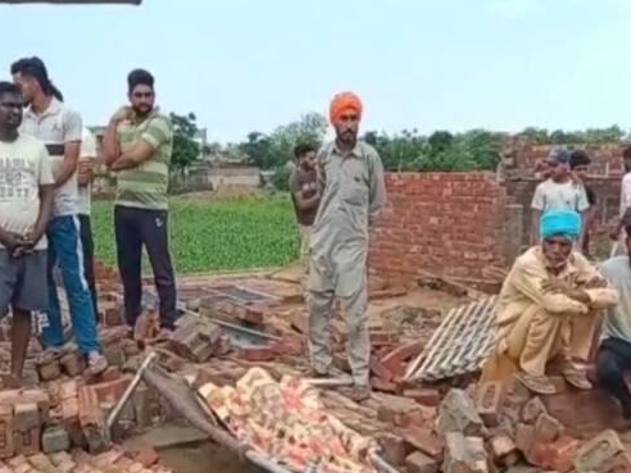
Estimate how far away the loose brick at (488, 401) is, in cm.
537.9
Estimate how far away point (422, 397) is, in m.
6.059
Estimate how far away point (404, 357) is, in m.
6.617
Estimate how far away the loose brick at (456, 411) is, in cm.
508.6
